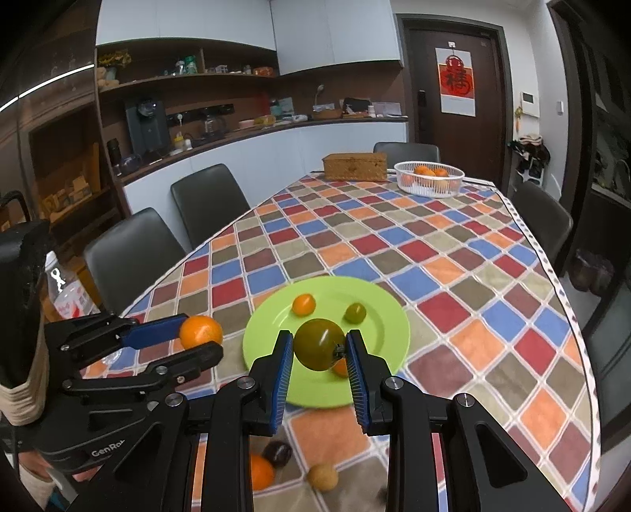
Where in the image do you see a dark fruit, and how far from the camera (in inches)?
Answer: column 278, row 453, 7.1 inches
Find the depth of the plate @ column 268, row 327.
Answer: Around 13.0 inches.
The green tomato @ column 318, row 343 — depth?
Answer: About 4.5 inches from the camera.
Based on this photo, what's the distance between the spot at column 253, row 140 and the brown round fruit @ column 322, row 477?
Answer: Looks like 64.1 inches.
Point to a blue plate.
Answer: I can't tell, because I don't see any blue plate.
